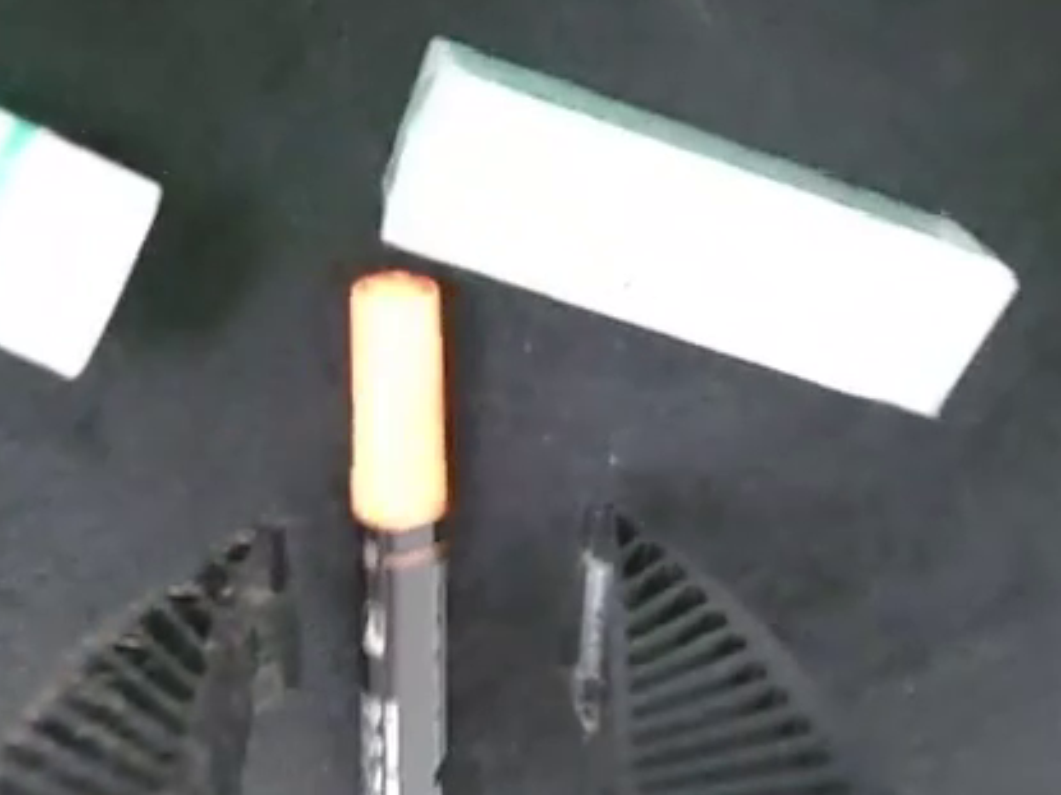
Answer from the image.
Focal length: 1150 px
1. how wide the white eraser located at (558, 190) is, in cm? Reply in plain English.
A grasp on the white eraser located at (558, 190) requires a jaw opening of about 1.9 centimeters.
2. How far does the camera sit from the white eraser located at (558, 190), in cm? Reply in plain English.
From the lens, the white eraser located at (558, 190) is about 10.6 centimeters away.
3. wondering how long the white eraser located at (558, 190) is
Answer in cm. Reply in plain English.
End to end, the white eraser located at (558, 190) spans about 6.0 centimeters.
